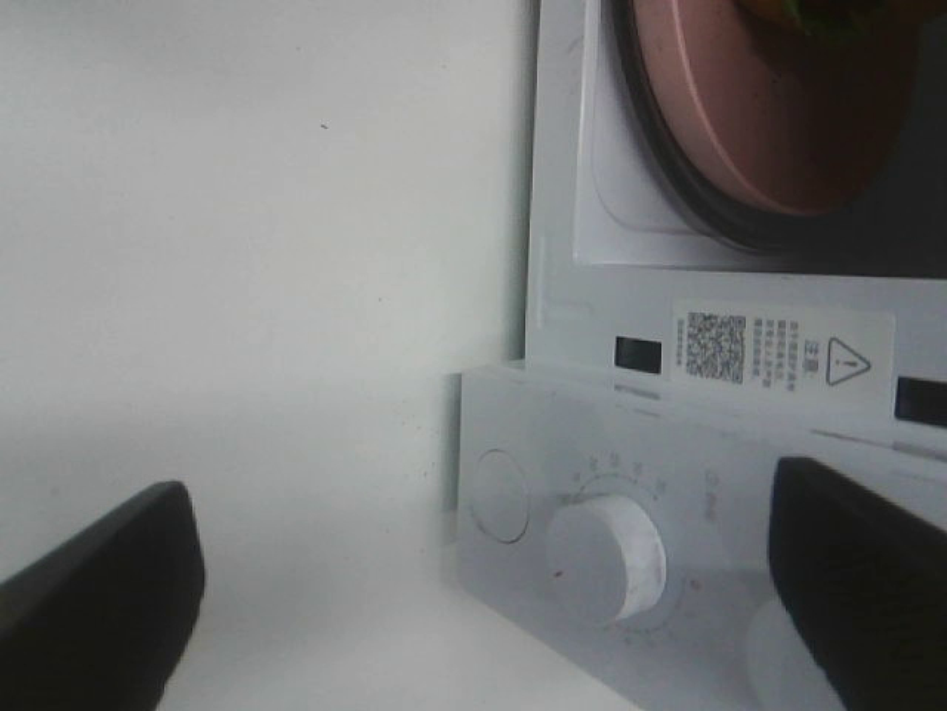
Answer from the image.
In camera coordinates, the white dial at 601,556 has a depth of 223 millimetres.
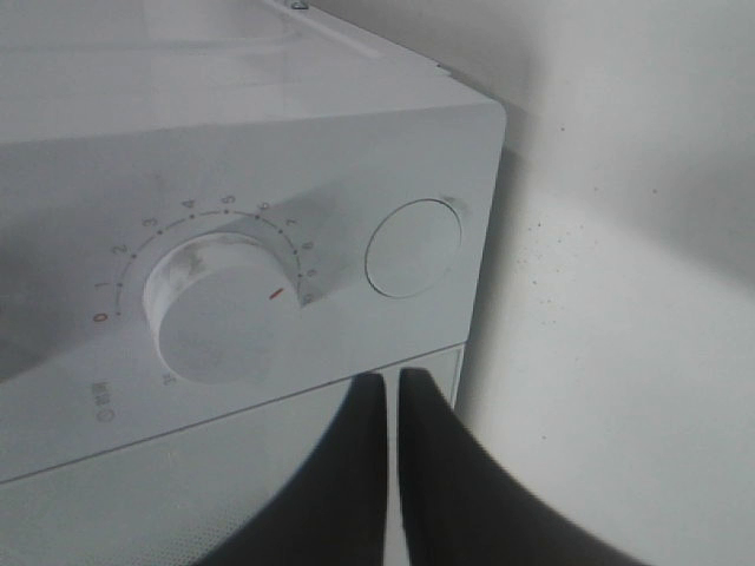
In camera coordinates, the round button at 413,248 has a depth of 185 millimetres.
